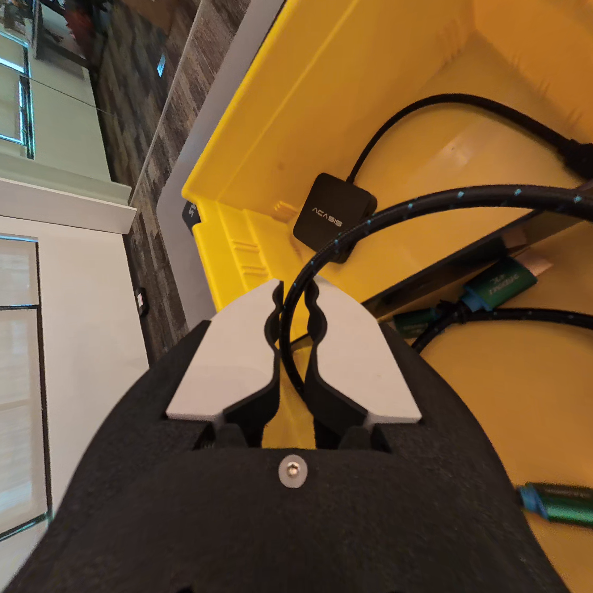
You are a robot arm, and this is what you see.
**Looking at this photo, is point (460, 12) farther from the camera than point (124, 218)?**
No

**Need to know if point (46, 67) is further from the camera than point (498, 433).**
Yes

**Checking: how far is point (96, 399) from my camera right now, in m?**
About 1.99 m

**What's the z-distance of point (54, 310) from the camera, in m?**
About 2.14 m

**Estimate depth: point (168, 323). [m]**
About 2.20 m

